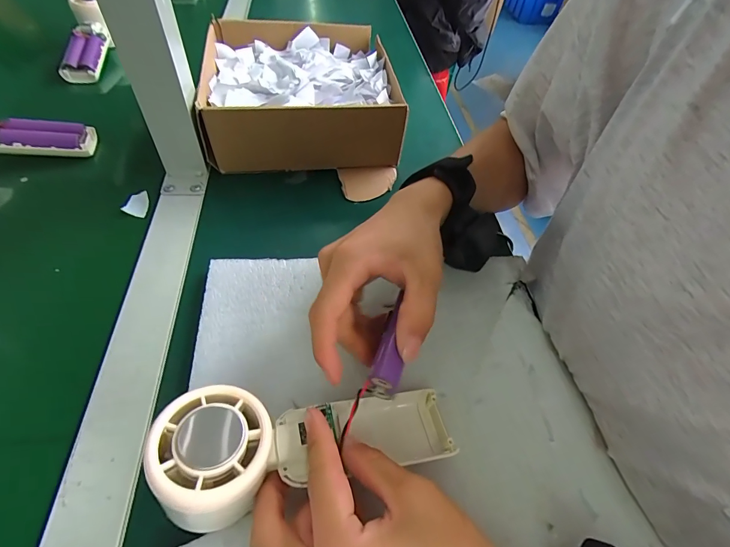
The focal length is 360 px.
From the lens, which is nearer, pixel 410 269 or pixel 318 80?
pixel 410 269

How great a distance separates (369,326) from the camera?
26.1 cm

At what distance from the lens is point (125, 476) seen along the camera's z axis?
213 millimetres

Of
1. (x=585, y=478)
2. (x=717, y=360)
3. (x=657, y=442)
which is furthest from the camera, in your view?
(x=585, y=478)

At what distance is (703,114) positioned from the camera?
6.87 inches

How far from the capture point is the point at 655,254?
190 mm

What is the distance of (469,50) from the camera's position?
124.8 cm

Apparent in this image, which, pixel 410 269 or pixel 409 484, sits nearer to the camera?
pixel 409 484

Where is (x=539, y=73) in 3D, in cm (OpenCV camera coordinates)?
(14.2, -16.3, 29.7)

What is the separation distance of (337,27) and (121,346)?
445mm

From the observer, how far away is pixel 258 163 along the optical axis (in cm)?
38.0

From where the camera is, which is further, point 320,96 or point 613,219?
point 320,96

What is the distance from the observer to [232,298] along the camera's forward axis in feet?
0.921

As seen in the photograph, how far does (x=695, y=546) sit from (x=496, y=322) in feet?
0.532

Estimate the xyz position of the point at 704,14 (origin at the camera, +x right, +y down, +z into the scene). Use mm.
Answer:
(172, -131, 185)

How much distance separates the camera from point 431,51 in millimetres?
1199

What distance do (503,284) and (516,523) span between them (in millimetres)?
181

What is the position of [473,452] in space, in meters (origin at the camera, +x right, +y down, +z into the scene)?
(0.070, 0.115, 0.232)

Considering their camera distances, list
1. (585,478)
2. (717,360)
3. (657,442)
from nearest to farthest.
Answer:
(717,360) → (657,442) → (585,478)

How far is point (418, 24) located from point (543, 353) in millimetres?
1218

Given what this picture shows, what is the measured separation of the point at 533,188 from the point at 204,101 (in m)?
0.327

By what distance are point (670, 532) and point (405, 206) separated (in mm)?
249

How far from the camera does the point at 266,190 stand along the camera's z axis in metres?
0.378
